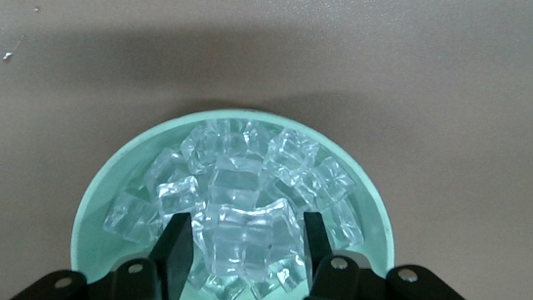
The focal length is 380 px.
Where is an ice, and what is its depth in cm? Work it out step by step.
Pixel: (134, 219)
Edge pixels: (126, 240), (144, 202)
Size in the image = √((144 - 126)² + (240 - 202)²) = 42 px
Actual size ≈ 1.9 cm
Depth = focal length · actual size / size in the image = 380 · 1.9 / 42 = 17.2 cm
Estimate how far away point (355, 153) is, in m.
0.205
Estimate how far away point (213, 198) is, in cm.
17.8
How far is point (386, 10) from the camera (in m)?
0.191
